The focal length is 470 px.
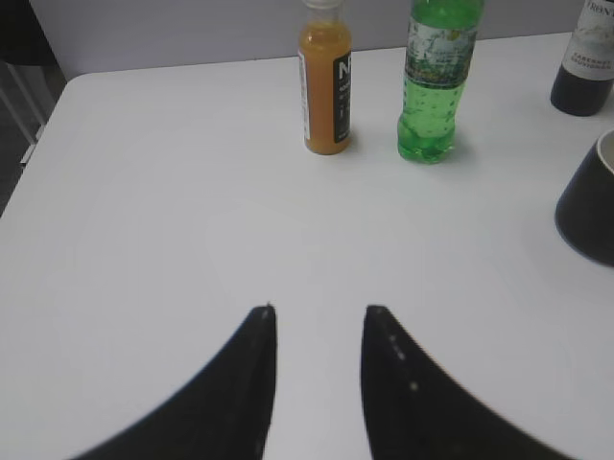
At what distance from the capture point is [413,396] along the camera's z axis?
3.06 inches

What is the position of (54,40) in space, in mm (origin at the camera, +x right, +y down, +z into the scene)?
(-322, -221, 597)

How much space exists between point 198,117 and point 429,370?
0.507 m

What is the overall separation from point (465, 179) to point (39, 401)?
40.3cm

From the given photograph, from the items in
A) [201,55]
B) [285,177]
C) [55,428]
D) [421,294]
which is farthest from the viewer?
[201,55]

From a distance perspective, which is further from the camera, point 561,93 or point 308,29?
point 561,93

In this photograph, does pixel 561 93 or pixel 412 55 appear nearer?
pixel 412 55

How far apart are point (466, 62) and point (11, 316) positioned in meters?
0.423

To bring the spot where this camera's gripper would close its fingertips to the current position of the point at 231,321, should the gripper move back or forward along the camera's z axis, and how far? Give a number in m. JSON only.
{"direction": "forward", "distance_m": 0.244}

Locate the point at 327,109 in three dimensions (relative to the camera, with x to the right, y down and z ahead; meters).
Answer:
(0.017, -0.105, 0.461)

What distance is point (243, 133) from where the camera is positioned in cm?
52.8

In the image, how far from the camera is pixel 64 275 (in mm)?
394

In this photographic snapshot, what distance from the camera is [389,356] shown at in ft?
0.300

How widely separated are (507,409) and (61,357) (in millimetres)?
314

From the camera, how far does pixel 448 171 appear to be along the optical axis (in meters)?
0.480

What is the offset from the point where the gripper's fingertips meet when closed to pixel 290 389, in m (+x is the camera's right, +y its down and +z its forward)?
(-0.016, 0.087, 0.207)

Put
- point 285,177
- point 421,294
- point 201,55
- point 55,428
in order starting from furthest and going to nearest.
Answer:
point 201,55 → point 285,177 → point 421,294 → point 55,428

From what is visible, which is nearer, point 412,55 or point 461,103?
point 412,55

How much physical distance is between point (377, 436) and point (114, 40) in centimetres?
62.9

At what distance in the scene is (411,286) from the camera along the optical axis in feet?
1.261

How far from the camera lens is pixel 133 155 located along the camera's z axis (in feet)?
1.644

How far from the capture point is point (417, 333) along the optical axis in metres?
0.355

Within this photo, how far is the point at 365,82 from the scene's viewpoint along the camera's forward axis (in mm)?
597

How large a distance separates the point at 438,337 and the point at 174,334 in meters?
0.198

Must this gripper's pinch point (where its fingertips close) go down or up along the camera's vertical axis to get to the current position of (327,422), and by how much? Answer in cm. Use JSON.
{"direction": "down", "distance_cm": 10.3}

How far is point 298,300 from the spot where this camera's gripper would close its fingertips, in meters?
0.259

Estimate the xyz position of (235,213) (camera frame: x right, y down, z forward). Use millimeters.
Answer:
(-71, -3, 443)
